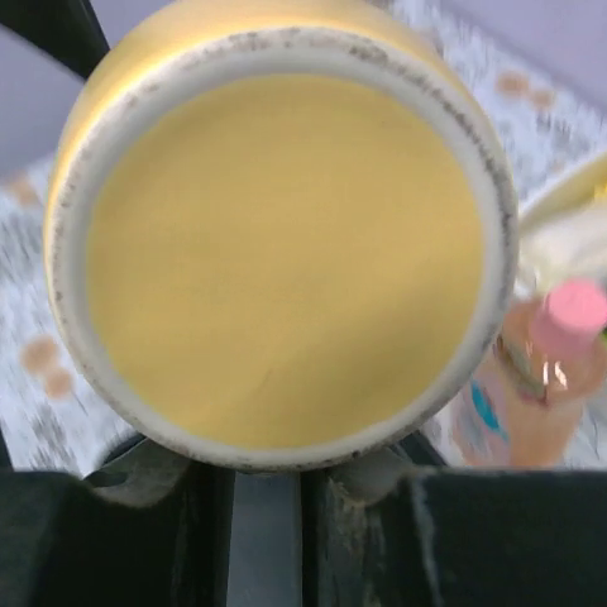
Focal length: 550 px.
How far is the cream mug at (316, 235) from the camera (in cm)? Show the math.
Physical size ≈ 5.8 cm
Edges: (44, 235), (516, 235)
Size in pixels = 516 − 44 = 472 px
Depth = focal length × physical size / size in pixels = 550 × 5.8 / 472 = 6.8 cm
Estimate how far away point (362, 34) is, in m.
0.059
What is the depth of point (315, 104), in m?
0.060
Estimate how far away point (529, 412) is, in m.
0.313
